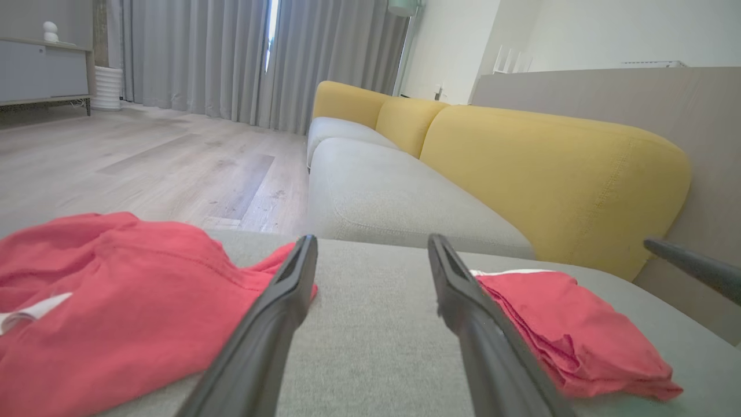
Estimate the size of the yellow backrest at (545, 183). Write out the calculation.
Actual size ≈ 109.4 cm
Opposite edges: (421, 155), (677, 214)
Apparent size = √((677 - 421)² + (214 - 155)²) = 263 px
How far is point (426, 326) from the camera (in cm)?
27.3
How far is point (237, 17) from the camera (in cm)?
283.4
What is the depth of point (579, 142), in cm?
72.3
